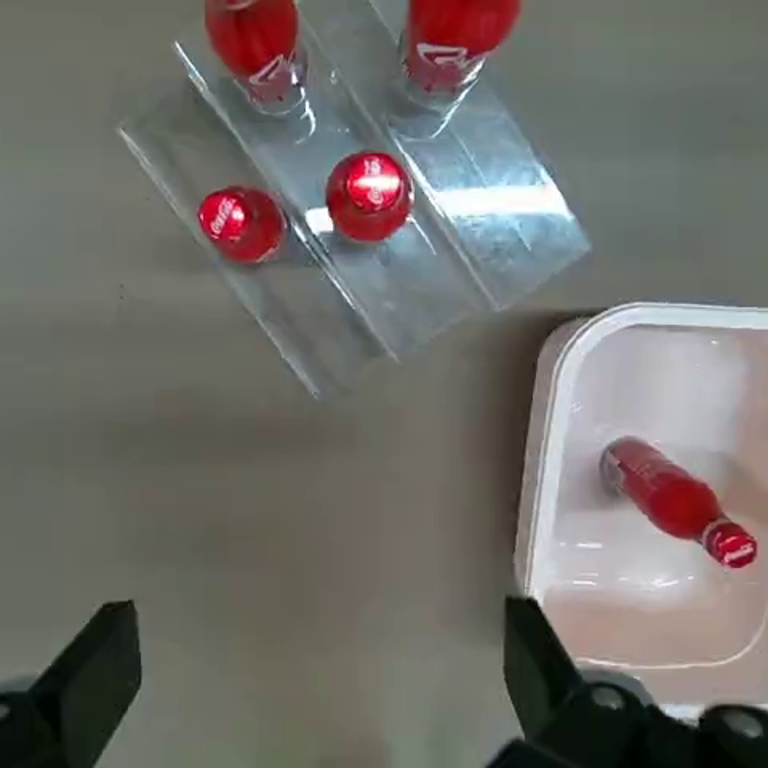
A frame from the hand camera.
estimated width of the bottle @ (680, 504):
0.050 meters.
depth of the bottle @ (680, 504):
0.478 meters.
